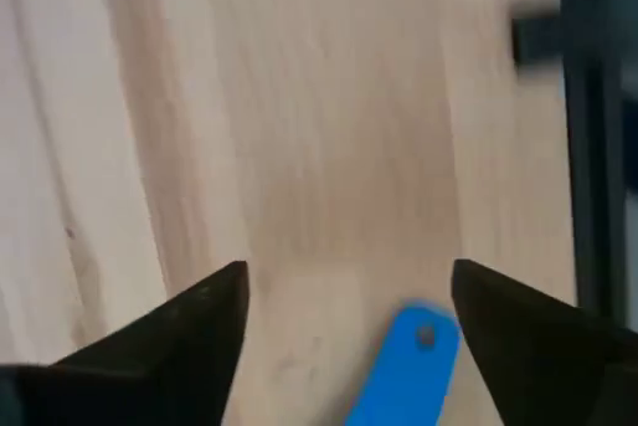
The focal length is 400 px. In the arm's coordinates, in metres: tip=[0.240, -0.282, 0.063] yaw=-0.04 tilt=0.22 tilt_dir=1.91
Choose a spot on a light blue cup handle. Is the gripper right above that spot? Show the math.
Light blue cup handle: at (410, 359)
Going straight down, the gripper lands at: (355, 223)
Error right in the picture ≈ 0.027 m
Error up in the picture ≈ -0.064 m
Picture right, in the arm's axes = (cos(yaw), sin(yaw)) = (cos(-0.04), sin(-0.04)) = (0.999, -0.040)
Picture up, in the arm's axes = (-sin(yaw), cos(yaw)) = (0.040, 0.999)
Move = error right × picture right + error up × picture up = 0.027 × (0.999, -0.040) + (-0.064) × (0.040, 0.999) = (0.024, -0.065) m
Target = tip + move = (0.240, -0.282) + (0.024, -0.065) = (0.264, -0.347) m
Distance to move = √(0.024² + (-0.065)²) = 0.069 m
Lined up (within 0.02 m)? 0.069 ≥ 0.02, so no
